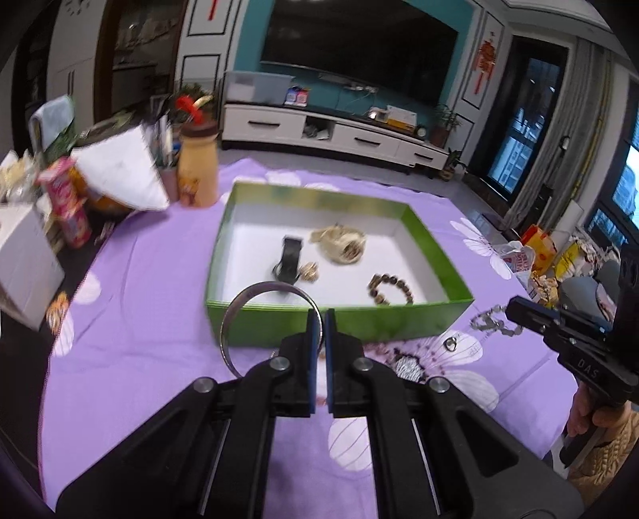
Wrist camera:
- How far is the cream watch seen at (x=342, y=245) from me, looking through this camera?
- The cream watch seen at (x=342, y=245) sits about 32.6 cm away.
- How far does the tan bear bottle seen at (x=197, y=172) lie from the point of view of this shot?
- Looks like 33.5 cm.
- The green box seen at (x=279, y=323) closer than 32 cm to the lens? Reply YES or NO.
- YES.
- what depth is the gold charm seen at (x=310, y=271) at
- That's 30.8 cm.
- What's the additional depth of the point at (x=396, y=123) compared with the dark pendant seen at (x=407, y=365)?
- Estimated 176.1 cm.
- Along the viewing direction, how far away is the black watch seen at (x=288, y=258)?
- Close to 25.0 cm.
